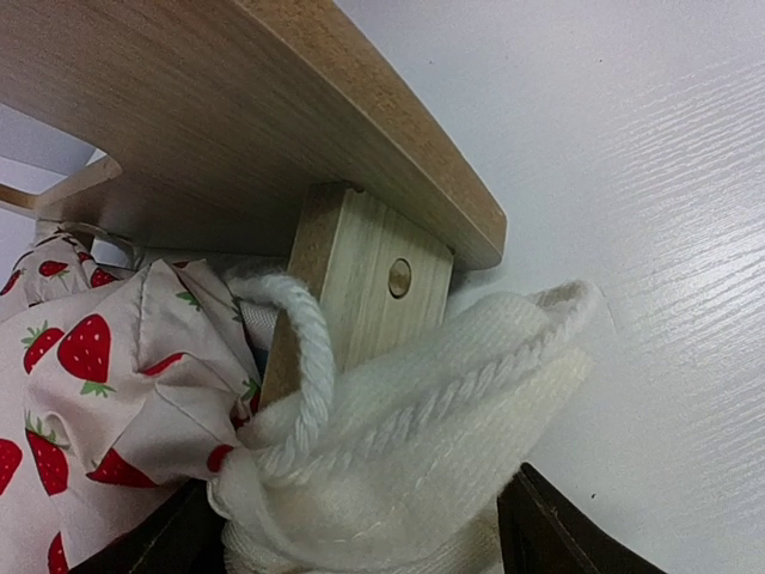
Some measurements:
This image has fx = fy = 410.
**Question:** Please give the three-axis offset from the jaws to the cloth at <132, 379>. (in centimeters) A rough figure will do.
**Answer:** 6 centimeters to the left, 3 centimeters up, 0 centimeters forward

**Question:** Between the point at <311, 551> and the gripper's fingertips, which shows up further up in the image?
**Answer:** the gripper's fingertips

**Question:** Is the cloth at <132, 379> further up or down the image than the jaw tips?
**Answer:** up

